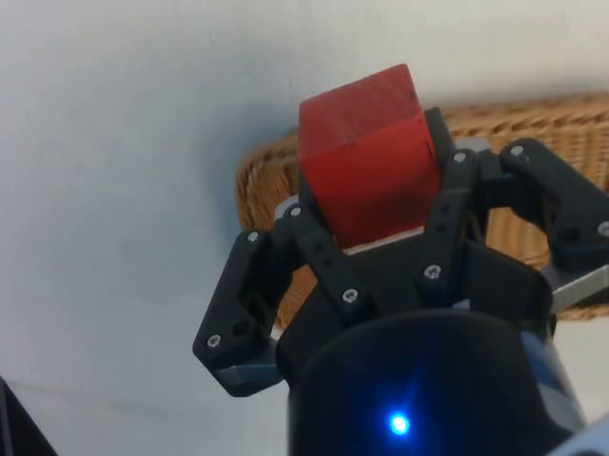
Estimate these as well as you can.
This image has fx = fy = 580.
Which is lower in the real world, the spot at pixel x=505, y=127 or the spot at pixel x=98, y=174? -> the spot at pixel x=98, y=174
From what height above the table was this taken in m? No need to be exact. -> 0.37 metres
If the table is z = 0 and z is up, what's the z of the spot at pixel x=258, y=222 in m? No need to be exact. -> 0.06 metres
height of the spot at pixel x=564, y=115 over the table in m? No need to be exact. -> 0.06 metres
